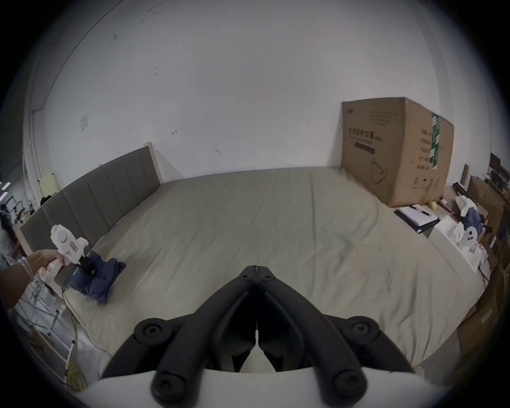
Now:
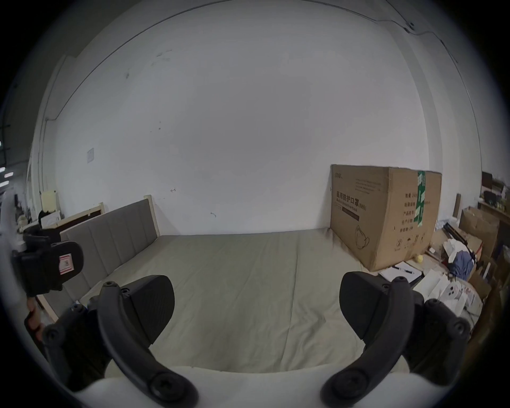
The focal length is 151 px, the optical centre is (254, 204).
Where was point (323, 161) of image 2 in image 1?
[334, 97]
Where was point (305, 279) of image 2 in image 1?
[324, 206]
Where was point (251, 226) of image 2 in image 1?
[259, 162]
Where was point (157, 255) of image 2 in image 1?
[161, 199]
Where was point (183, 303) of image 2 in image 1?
[191, 237]
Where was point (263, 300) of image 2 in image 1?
[282, 226]
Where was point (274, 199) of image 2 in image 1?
[283, 132]
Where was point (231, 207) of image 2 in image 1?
[237, 142]
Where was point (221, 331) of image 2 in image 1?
[236, 261]
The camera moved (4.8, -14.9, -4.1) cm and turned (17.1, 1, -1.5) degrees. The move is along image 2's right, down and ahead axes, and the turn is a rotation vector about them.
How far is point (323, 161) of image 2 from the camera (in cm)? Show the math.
In image 1: (334, 97)
Lens distortion: too large to triangulate
Depth by eye ≈ 102.5 cm
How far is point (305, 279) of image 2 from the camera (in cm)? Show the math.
In image 1: (324, 206)
Lens distortion: too large to triangulate
Depth by eye ≈ 60.3 cm
